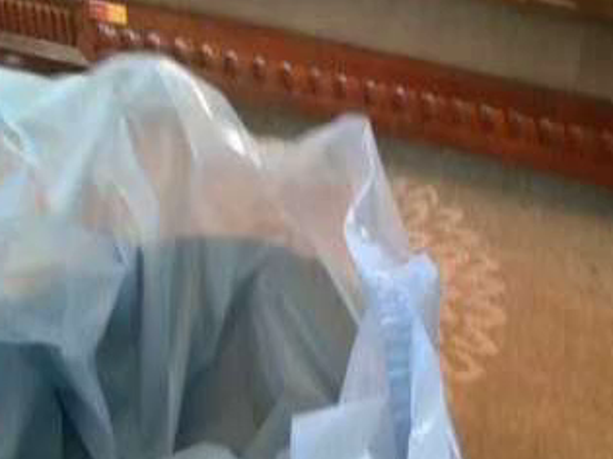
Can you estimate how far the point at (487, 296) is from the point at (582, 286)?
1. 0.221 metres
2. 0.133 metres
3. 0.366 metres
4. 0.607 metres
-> 2
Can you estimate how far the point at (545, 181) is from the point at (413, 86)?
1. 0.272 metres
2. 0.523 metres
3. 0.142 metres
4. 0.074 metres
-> 1
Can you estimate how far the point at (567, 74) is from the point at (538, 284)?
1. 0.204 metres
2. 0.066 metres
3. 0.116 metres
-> 1
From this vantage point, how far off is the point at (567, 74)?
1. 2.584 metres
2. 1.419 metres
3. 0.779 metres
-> 3
